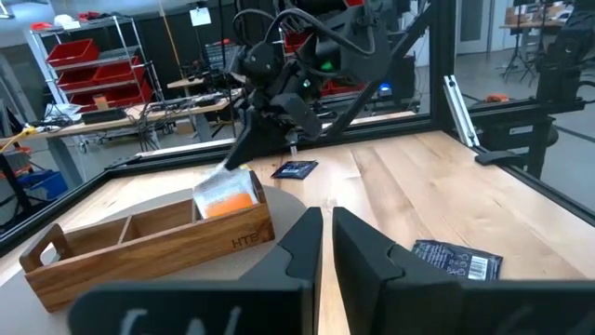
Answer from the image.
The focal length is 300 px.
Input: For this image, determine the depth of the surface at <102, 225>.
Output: Around 0.36 m.
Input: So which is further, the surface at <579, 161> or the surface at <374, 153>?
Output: It's the surface at <579, 161>.
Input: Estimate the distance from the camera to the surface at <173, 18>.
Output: Maybe 4.06 m.
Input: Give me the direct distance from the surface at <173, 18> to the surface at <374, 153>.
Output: The distance is about 4.45 m.
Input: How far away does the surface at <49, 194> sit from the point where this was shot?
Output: Depth: 2.67 m.
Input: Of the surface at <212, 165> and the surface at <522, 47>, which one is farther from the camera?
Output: The surface at <522, 47> is the farther one.
